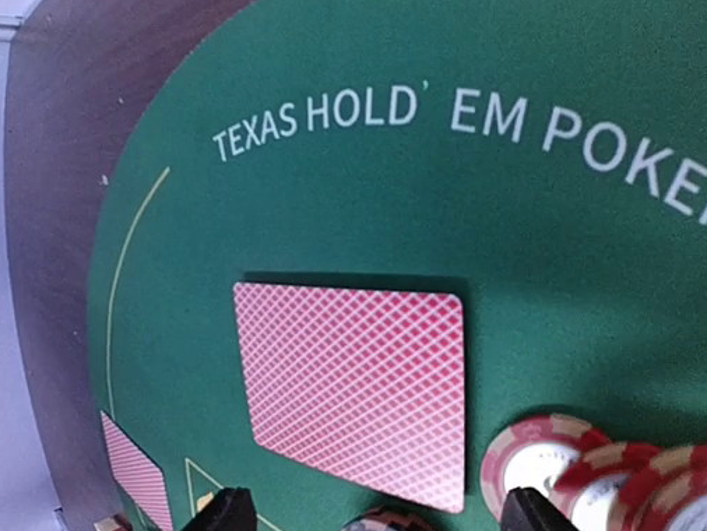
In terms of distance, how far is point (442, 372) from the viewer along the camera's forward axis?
0.119 meters

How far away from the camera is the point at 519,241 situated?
10.4cm

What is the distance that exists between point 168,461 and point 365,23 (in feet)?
0.784

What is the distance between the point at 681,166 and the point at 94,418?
0.393m

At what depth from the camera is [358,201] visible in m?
0.131

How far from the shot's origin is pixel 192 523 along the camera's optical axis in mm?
77

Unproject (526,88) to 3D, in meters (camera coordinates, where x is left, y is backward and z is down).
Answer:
(-0.039, -0.097, -0.040)

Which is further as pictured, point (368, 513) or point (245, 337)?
point (245, 337)

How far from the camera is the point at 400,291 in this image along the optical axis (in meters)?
0.126

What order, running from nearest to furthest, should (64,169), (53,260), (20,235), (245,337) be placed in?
1. (245,337)
2. (64,169)
3. (53,260)
4. (20,235)

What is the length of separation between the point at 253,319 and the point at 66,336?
26.8 centimetres

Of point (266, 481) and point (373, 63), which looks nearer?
point (373, 63)

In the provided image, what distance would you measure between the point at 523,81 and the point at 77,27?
317 millimetres

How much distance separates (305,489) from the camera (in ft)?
0.542

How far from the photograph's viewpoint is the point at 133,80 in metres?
0.213

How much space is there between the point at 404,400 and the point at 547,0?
0.356ft

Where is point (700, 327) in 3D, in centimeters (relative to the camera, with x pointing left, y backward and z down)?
(-7.2, -7.9, 1.3)

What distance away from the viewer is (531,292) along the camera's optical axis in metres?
0.103

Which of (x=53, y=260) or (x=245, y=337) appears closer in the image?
(x=245, y=337)

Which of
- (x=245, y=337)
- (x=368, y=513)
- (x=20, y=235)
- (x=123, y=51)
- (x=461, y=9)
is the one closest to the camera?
(x=461, y=9)

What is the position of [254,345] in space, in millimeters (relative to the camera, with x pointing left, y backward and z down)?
(35, -165, 29)

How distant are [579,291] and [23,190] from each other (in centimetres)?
49.0

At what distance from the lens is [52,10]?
311 millimetres
